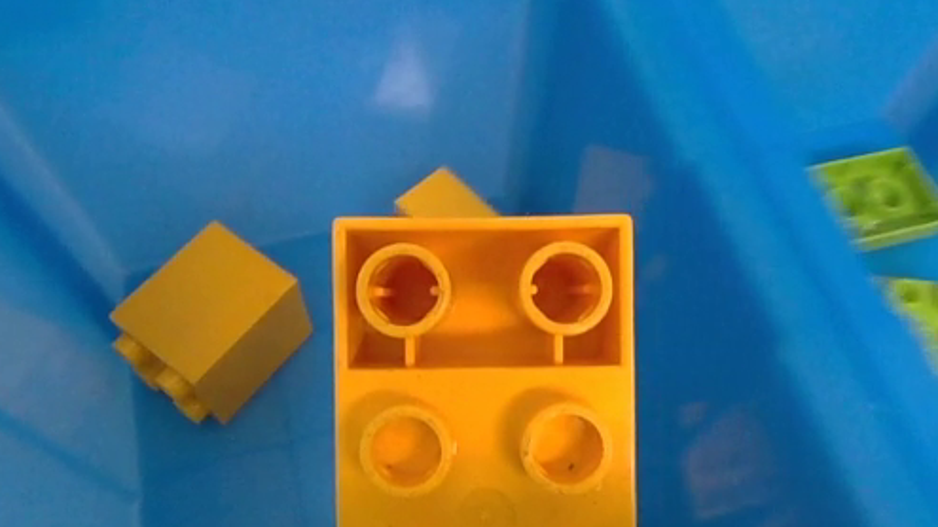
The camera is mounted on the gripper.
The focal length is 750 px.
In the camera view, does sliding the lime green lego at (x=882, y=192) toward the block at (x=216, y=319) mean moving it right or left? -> left
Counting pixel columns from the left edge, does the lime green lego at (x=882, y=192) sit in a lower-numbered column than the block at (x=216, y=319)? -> no
